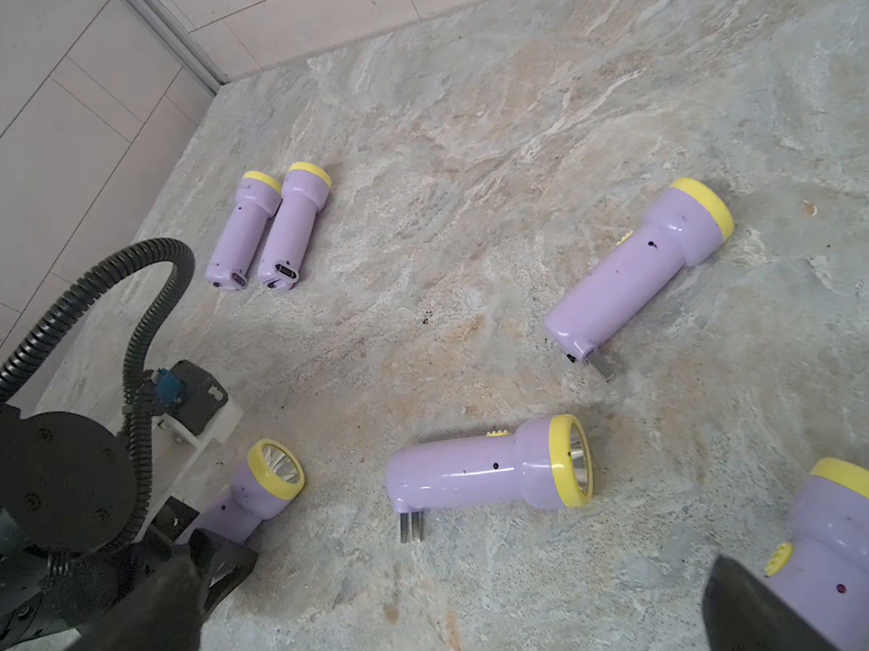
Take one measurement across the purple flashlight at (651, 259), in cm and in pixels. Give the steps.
Actual span ≈ 12.4 cm
Edge pixels: (569, 358), (710, 190)
Apparent span = √((710 - 569)² + (358 - 190)²) = 219 px
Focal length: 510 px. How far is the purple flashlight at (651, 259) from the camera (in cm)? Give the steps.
Distance from the camera = focal length · actual span / apparent span = 510 · 12.4 / 219 = 28.9 cm
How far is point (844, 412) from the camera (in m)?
0.257
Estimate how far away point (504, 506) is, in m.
0.312
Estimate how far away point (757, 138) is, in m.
0.353
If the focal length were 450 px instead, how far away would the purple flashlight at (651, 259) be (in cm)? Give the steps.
Distance from the camera = focal length · actual span / apparent span = 450 · 12.4 / 219 = 25.5 cm
